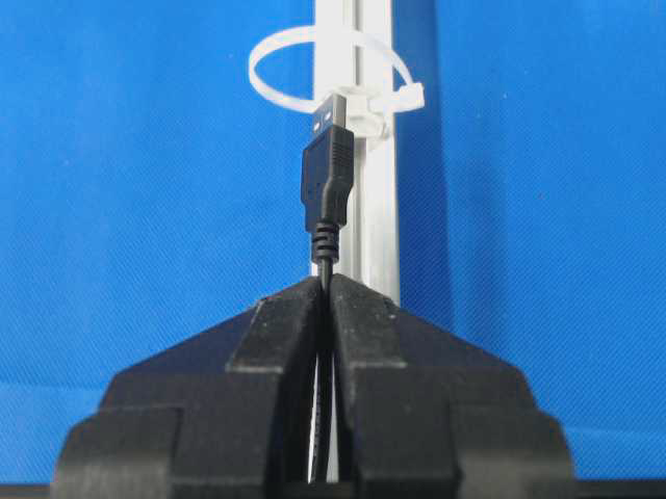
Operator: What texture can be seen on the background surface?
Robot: It has a fine, woven-looking texture of small diagonal lines.
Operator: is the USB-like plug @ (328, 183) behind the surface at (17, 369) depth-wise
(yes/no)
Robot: No.
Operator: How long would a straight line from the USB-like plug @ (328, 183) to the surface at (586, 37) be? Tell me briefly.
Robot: They're about 19.4cm apart.
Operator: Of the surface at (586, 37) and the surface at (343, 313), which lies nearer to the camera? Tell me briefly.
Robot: The nearer one is the surface at (343, 313).
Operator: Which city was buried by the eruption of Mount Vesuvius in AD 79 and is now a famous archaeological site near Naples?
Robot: Pompeii was buried by that eruption.
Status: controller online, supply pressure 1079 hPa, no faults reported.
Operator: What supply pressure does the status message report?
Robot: 1079 hPa
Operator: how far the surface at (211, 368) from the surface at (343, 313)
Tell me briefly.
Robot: Estimated: 3.1cm.
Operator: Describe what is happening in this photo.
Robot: A dark gripper reaches in from the bottom of the view, with a black cable and its USB-style plug between its fingers. Behind the plug, a pale rail with a white looped tie runs over a blue cloth-like surface.
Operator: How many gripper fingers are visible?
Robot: Two gripper fingers are visible.
